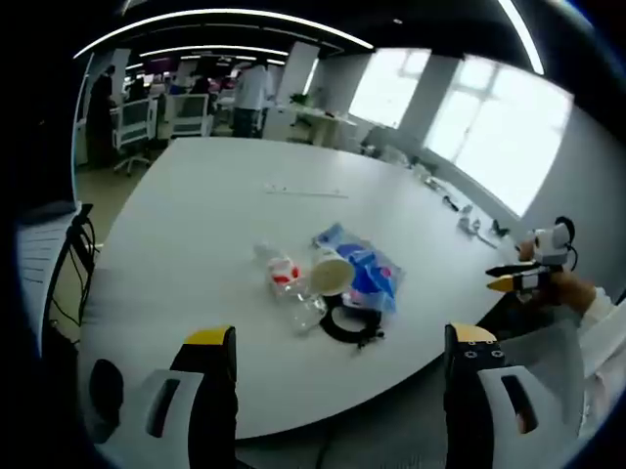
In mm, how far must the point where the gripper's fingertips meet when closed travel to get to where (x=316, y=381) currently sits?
193

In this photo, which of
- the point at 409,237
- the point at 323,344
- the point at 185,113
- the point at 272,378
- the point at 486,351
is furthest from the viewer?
the point at 185,113

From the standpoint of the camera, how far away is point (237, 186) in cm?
56.2

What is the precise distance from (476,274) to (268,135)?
3.08 meters

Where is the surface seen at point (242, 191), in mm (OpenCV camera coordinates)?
(-264, -147, 549)

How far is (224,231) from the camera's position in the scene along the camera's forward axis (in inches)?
16.20

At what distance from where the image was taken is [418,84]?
2.32 m

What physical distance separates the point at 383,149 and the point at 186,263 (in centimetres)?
238.3

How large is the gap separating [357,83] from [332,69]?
4.714ft

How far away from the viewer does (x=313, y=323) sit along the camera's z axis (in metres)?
0.32

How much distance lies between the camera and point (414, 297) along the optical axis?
440 millimetres

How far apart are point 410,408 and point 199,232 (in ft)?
1.73

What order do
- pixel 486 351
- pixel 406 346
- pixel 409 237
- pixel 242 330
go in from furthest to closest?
pixel 409 237 > pixel 406 346 > pixel 242 330 > pixel 486 351

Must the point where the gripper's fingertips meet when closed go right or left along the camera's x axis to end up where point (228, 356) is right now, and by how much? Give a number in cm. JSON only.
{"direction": "left", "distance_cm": 4.8}

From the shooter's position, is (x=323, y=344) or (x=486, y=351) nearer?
(x=486, y=351)

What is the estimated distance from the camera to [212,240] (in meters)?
0.38

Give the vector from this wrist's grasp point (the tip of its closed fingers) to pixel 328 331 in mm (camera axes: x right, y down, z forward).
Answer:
(-6, 95, 189)

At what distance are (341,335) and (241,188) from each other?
1.612ft

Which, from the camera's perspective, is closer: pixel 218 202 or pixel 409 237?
pixel 218 202

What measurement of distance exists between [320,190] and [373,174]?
47.0cm

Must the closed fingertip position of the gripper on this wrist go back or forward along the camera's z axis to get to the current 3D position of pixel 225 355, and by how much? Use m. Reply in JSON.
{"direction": "back", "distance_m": 0.048}

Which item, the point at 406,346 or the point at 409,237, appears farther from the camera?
the point at 409,237

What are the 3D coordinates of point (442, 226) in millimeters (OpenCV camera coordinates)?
(490, -69, 840)

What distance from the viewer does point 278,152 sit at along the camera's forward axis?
88.6 centimetres

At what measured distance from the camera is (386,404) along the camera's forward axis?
9.56 inches

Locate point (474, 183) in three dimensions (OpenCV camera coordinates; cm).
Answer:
(171.1, -70.7, 201.8)

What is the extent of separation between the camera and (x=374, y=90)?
3221 millimetres
